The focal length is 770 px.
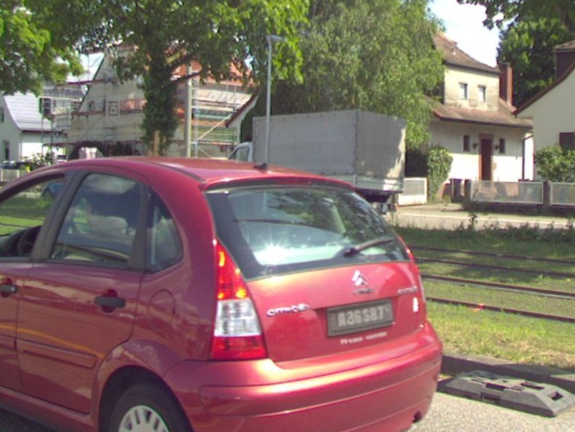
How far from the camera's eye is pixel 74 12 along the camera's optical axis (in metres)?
22.6

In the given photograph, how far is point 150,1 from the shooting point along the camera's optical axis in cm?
2298

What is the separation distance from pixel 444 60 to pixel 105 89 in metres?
26.9

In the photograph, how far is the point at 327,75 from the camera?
27997 mm

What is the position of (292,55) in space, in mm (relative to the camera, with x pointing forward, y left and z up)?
(22128, -157, 4570)

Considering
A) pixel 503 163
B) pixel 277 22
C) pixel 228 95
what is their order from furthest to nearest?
pixel 228 95 > pixel 503 163 > pixel 277 22

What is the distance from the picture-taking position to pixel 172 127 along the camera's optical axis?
24.6 meters

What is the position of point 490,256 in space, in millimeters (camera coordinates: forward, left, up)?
(12770, -3388, -643)

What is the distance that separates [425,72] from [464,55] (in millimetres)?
7711

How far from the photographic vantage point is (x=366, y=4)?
29056 mm

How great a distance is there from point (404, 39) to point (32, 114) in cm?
4013

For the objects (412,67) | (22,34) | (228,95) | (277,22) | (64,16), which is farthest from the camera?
(228,95)

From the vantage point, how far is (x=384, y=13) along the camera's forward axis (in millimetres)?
28230

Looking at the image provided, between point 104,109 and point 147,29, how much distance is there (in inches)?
1024

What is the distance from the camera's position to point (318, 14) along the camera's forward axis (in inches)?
1248

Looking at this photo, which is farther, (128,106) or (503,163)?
(128,106)

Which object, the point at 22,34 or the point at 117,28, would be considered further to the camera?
the point at 22,34

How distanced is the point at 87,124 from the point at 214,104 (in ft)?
35.0

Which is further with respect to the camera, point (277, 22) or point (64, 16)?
point (64, 16)

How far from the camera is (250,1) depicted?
21.4 m

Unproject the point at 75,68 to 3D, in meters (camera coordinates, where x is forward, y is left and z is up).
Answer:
(36.40, 10.12, 6.87)

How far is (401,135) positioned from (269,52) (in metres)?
4.53

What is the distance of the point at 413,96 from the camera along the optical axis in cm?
2847
